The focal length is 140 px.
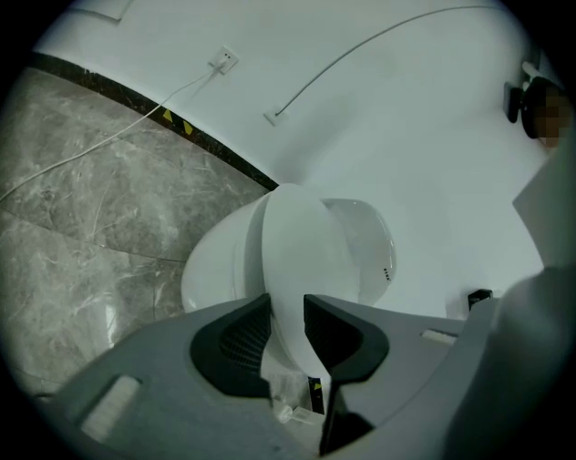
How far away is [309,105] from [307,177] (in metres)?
0.542

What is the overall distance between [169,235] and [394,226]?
3.539 ft

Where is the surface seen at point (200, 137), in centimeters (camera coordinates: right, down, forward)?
(-45.5, -48.3, 56.8)

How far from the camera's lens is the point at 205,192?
59.0 centimetres

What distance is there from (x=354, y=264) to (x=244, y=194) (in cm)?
71.9

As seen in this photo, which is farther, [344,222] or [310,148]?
[310,148]

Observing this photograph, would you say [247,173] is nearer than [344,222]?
No

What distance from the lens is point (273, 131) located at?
65.6 cm

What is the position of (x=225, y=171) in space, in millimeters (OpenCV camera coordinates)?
(-370, -345, 739)

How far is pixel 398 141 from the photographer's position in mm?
713

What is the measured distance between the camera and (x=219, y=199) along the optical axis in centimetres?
65.0

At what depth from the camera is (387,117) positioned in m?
0.576

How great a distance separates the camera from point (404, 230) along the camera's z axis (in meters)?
0.643

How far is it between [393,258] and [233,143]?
3.146ft

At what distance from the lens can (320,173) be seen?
3.331 feet

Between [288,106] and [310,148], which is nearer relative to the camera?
[288,106]

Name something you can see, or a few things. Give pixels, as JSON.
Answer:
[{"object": "lid", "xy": [298, 261]}]

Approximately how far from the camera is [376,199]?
773 mm
